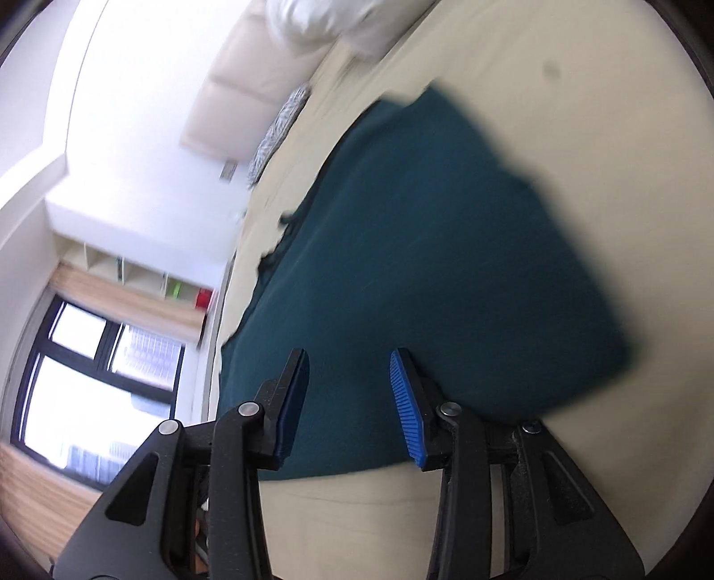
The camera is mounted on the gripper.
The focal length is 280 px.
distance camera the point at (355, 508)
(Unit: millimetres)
~103 millimetres

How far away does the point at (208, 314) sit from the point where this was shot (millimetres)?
~2082 millimetres

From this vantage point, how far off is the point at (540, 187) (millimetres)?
~79 millimetres

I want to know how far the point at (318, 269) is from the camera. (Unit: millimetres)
~206 millimetres

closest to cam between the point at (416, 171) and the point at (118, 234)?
The point at (416, 171)

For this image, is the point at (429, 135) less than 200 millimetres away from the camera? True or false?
True

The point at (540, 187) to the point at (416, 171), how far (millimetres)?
~85 millimetres

